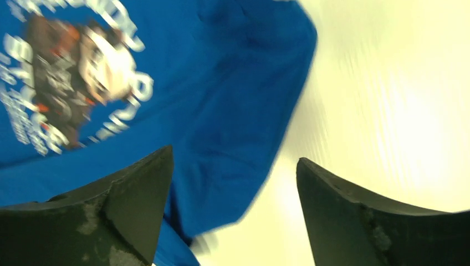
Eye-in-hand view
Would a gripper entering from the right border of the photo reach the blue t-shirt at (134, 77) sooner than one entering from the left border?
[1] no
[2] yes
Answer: 1
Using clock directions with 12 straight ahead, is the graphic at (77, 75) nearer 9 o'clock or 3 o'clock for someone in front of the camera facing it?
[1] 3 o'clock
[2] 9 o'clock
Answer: 1
